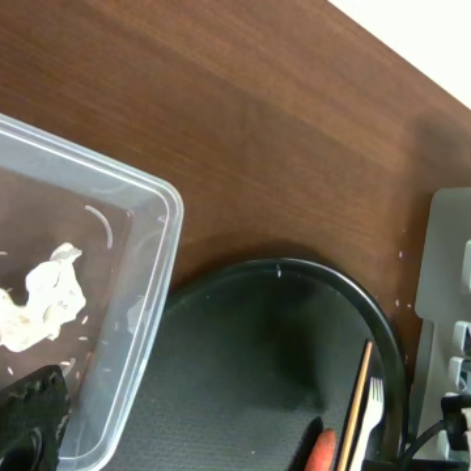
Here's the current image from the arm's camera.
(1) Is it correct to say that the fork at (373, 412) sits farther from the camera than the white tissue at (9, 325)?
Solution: yes
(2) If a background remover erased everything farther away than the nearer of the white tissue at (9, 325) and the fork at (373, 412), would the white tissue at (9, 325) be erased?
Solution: no
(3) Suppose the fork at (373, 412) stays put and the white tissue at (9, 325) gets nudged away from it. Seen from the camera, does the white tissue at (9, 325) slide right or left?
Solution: left
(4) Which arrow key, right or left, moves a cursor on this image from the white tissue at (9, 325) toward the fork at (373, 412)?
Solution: right
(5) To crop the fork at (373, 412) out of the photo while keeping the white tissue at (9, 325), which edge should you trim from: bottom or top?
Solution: bottom
